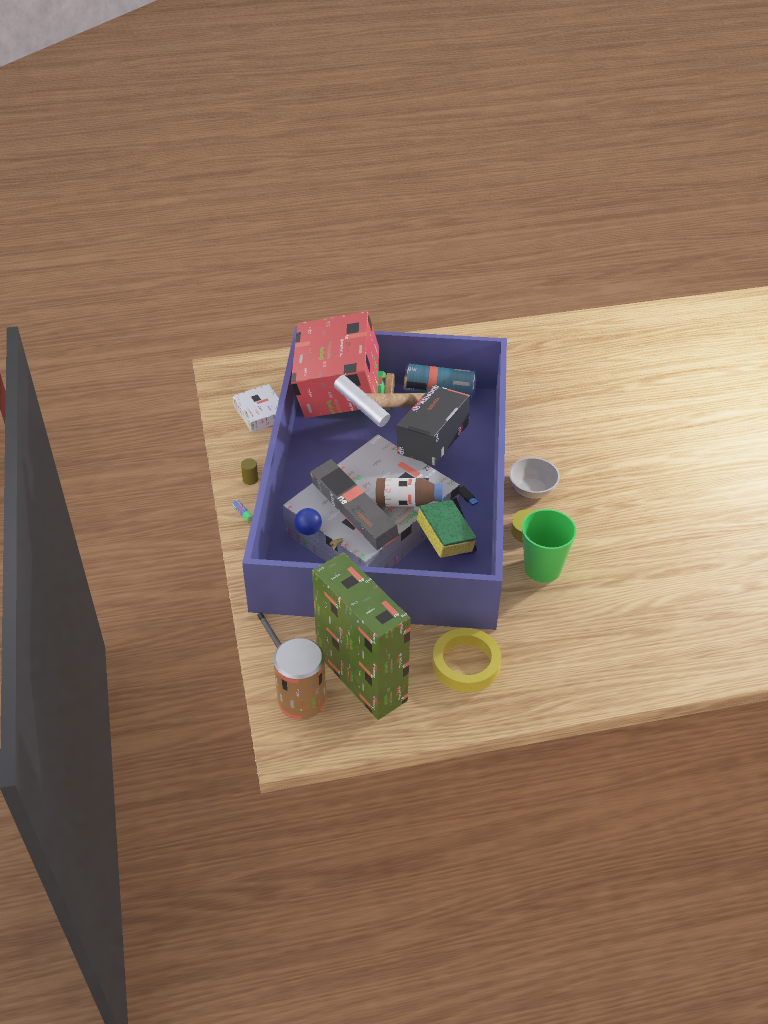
I'm wondering how far the ball at (308,521) is from the can at (300,678). (in metres) Leave out the unit.
0.3
Is the can at (300,678) further back in the scene than the cup at (546,535)? Reply YES or NO.
NO
Okay, the spot at pixel (309,341) versus the spot at pixel (300,69): which one's closer to the camera?
spot at pixel (309,341)
I'd like to know the distance between the cup at (546,535) and the spot at pixel (626,1017). (in metres) Leave out the unit.
1.0
